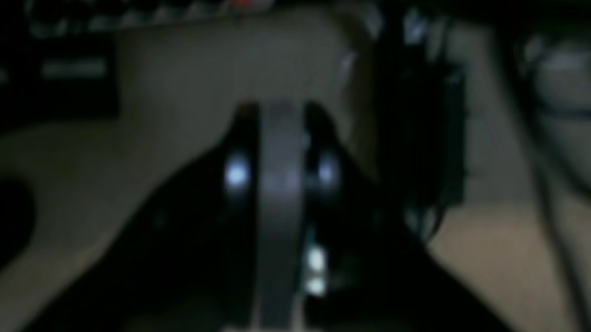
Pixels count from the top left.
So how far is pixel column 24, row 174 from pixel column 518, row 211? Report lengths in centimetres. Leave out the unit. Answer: 65.5
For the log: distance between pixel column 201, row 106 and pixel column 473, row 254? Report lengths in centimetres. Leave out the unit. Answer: 41.4
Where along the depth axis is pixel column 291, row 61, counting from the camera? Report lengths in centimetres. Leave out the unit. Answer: 65.6
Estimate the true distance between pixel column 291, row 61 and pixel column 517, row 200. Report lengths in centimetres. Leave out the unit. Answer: 34.8
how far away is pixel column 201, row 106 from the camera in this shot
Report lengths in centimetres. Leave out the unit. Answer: 67.6
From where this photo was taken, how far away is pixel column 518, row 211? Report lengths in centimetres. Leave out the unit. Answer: 72.5
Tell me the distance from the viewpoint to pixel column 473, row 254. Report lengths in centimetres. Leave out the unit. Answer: 74.5
